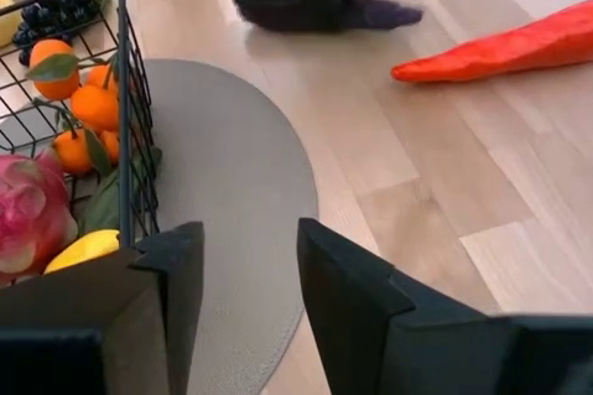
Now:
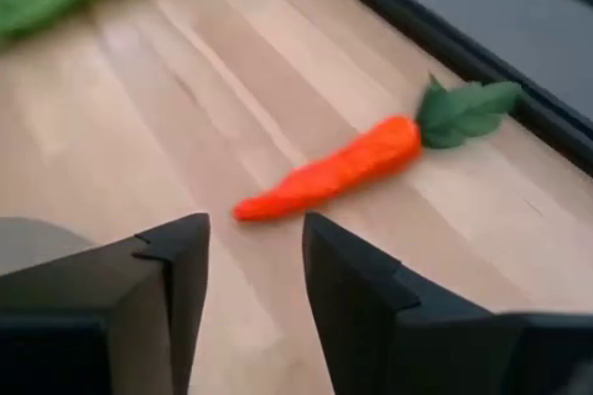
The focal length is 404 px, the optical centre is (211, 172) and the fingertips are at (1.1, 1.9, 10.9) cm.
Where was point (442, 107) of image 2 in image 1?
out of view
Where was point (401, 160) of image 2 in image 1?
[589, 45]
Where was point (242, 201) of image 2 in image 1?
[402, 65]
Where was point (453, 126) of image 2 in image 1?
out of view
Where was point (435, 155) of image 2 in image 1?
out of view
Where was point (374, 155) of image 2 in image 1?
[557, 34]
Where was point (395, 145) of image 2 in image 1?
[587, 27]
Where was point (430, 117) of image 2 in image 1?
out of view
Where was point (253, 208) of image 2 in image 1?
[411, 73]
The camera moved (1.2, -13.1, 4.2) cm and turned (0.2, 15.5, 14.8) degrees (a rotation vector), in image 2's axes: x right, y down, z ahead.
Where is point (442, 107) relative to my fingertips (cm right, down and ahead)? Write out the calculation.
Same point in image 1: out of view, so can't triangulate
Depth by eye ≈ 28.6 cm
Right of the camera ≈ 16.5 cm
Down from the camera ≈ -4.7 cm
Offset = (right, down, depth) - fingertips = (16.5, -4.7, 28.6) - (1.1, 1.9, 10.9) = (15.4, -6.6, 17.7) cm
Between the fingers? no
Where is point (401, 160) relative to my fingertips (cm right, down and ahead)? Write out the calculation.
Same point in image 1: (589, 45)
Lens distortion: small
Without the rotation = (589, 45) rotated by (-0.2, -15.5, -14.8) degrees = (388, 3)
Shift in y = 3 - 160 = -157 px
Pixels from centre = 3 - 172 = -169 px
Depth = (focal length * move down - pixels from centre * move ahead) / shift = (404 * (-13.1) - (-169) * 4.2) / (-157) = (-5292.4 - (-709.8)) / (-157) = -4582.6 / (-157) = 29.2 cm
Right of the camera = (x - centre x) * depth / focal length = (401 - 211) * 29.2 / 404 = 13.7 cm
Down from the camera = (y - centre y) * depth / focal length = (160 - 172) * 29.2 / 404 = -0.9 cm
Offset = (right, down, depth) - fingertips = (13.7, -0.9, 29.2) - (1.1, 1.9, 10.9) = (12.6, -2.8, 18.3) cm
Between the fingers? no
